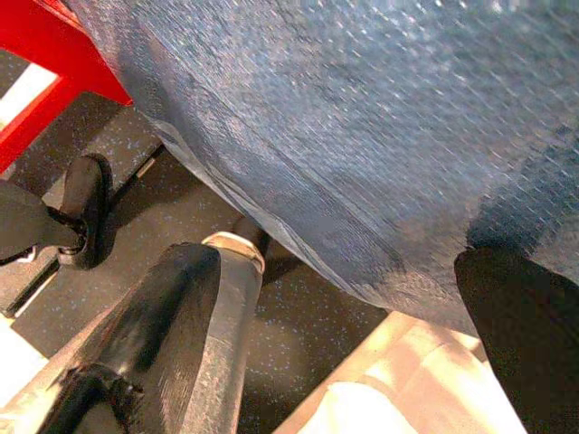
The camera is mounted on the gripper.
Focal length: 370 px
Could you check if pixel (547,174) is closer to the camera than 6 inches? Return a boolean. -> True
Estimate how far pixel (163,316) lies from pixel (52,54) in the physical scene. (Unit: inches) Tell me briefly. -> About 19.0 inches apart.
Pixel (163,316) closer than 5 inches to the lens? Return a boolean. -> True
